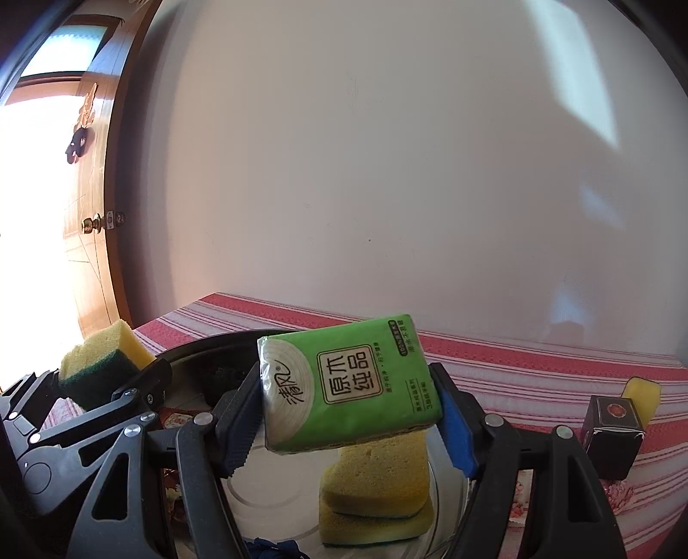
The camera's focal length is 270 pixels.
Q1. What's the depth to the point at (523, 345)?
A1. It's roughly 13.4 inches from the lens.

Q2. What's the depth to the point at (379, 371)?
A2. It's roughly 3.9 inches from the lens.

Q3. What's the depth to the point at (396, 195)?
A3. It's roughly 14.9 inches from the lens.

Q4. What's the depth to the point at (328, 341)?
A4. It's roughly 4.2 inches from the lens.

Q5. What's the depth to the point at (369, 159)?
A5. It's roughly 14.7 inches from the lens.

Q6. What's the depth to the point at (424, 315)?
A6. It's roughly 16.6 inches from the lens.

